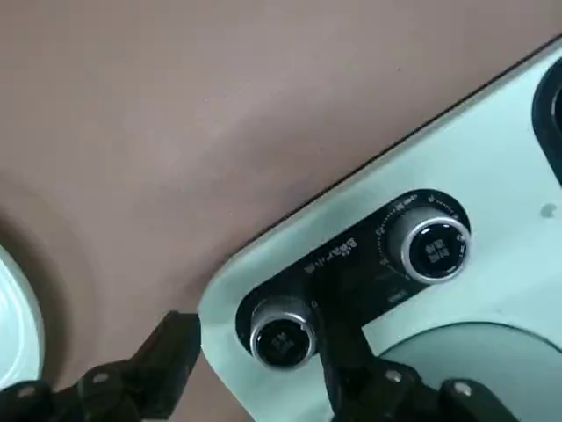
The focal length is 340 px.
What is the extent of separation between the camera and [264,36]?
0.664 ft

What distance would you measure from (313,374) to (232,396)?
0.10 meters

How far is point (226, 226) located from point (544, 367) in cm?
18.4

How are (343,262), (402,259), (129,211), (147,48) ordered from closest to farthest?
(402,259) → (343,262) → (147,48) → (129,211)

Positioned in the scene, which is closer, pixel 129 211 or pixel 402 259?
pixel 402 259

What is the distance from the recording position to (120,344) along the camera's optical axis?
247 millimetres

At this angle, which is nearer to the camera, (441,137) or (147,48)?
(441,137)

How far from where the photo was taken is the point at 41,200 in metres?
0.22

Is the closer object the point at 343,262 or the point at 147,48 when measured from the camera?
the point at 343,262

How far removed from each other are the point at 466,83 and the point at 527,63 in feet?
0.14

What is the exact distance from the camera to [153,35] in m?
0.20

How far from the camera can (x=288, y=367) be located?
0.540 ft

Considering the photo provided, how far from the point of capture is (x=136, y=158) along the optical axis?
0.22 metres

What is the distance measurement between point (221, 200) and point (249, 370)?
10.5 cm

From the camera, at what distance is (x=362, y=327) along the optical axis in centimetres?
18.2

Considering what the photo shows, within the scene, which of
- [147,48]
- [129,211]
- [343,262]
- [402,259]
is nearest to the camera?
[402,259]

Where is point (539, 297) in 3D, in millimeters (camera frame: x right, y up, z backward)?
(136, -44, -178)

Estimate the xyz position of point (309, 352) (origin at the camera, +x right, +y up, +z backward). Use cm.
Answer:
(1.2, -6.6, -16.3)

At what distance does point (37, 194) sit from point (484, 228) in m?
0.27

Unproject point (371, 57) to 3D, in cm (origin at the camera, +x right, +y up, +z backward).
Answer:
(5.3, 9.5, -20.5)

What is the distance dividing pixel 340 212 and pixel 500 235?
3.25 inches

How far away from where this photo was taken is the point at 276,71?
0.678ft

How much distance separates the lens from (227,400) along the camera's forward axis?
257 mm
